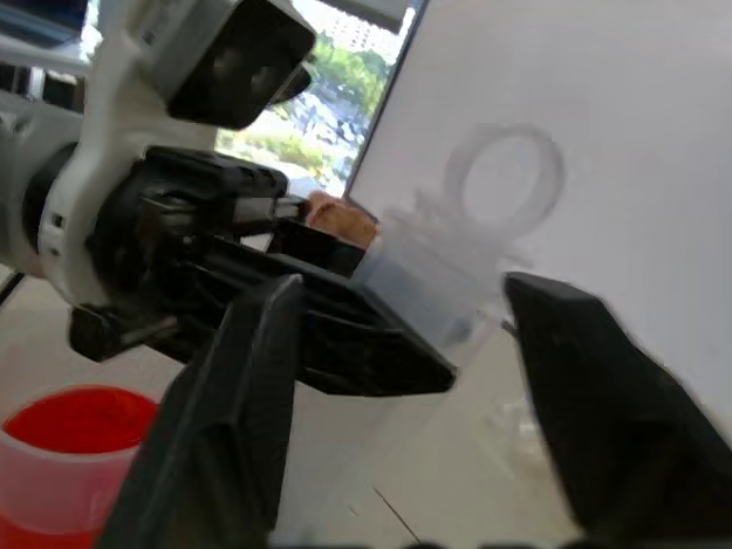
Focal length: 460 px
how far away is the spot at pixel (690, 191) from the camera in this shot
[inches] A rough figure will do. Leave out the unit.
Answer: 23
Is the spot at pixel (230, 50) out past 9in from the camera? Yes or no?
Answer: no
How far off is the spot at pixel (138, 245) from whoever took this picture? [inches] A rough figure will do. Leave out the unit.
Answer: 5
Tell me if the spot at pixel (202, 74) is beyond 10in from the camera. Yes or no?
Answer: no
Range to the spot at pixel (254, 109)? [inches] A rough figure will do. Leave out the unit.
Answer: 6
